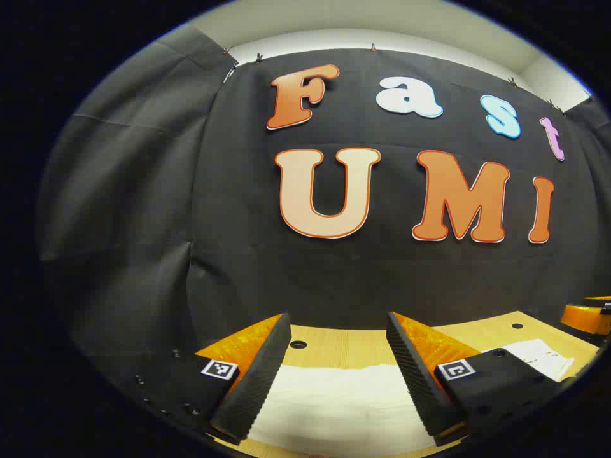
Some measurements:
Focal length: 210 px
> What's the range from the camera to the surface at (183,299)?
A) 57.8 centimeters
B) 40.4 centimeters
A
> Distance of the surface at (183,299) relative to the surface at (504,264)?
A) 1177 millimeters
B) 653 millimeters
A
